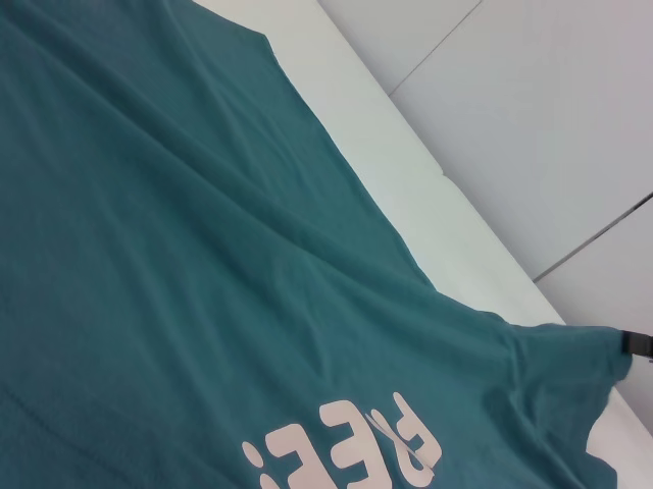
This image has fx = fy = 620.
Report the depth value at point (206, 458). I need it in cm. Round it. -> 25
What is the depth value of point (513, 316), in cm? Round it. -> 69
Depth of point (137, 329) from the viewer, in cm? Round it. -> 27
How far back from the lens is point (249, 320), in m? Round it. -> 0.33
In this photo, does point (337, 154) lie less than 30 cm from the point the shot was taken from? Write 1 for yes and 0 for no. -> 0
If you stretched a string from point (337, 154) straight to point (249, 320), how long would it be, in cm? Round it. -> 31
